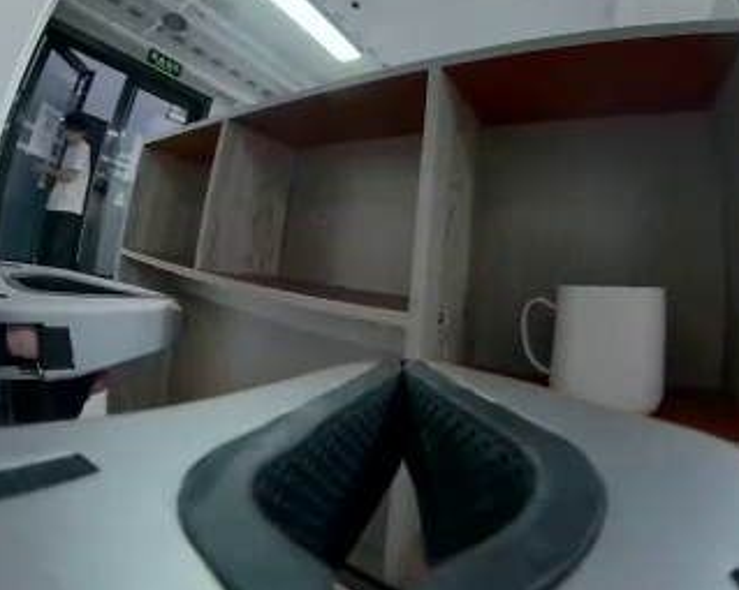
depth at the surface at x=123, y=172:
2861 millimeters
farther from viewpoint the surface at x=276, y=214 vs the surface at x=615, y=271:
The surface at x=276, y=214
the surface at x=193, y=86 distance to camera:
3020 millimeters
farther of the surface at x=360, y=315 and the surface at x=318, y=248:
The surface at x=318, y=248
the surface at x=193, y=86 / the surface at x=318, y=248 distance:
3690 millimeters
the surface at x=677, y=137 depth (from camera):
239 millimeters
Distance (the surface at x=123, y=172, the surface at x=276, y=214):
3354 millimeters
